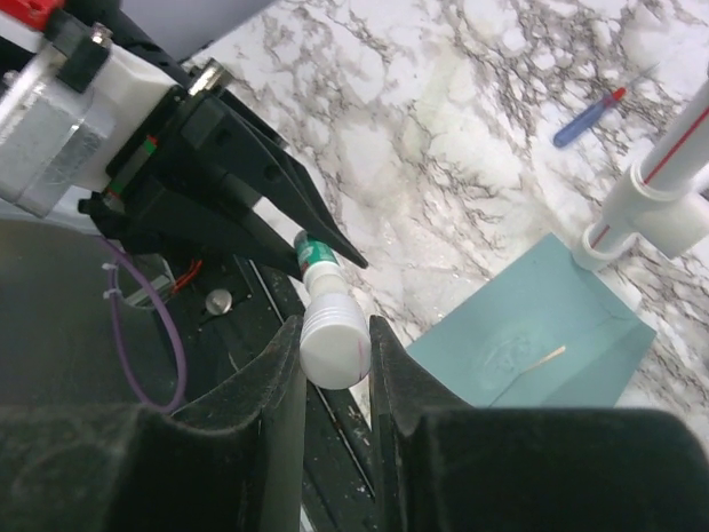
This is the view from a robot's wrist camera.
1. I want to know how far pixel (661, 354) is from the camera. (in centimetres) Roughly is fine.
I'd estimate 38 cm.
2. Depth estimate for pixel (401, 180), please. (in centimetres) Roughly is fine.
It's about 48 cm away.
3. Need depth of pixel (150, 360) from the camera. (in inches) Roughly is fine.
Depth: 19 in.
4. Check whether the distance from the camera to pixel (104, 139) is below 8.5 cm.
no
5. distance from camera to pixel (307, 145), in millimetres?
Somewhere near 520 mm.
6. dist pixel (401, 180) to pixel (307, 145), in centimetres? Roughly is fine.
12 cm or so.
